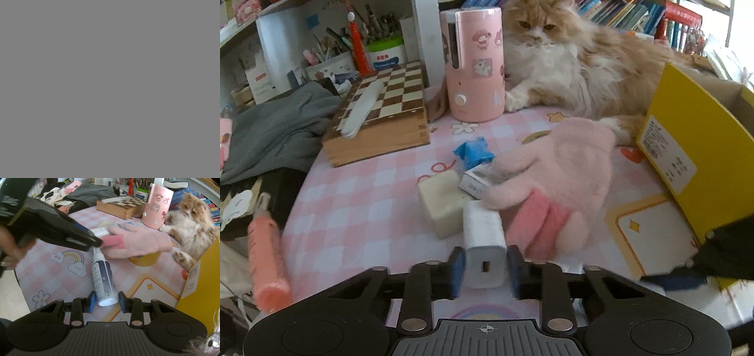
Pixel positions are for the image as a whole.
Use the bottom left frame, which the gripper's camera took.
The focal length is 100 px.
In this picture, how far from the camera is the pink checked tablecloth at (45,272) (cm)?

18.9 cm.

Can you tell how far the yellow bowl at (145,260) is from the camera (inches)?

7.9 in.

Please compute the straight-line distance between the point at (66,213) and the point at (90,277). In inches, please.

11.7 in.

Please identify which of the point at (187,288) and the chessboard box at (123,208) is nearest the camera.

The point at (187,288).

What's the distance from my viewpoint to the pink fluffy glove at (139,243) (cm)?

17.8 cm.

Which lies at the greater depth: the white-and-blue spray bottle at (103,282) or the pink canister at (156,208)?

The pink canister.

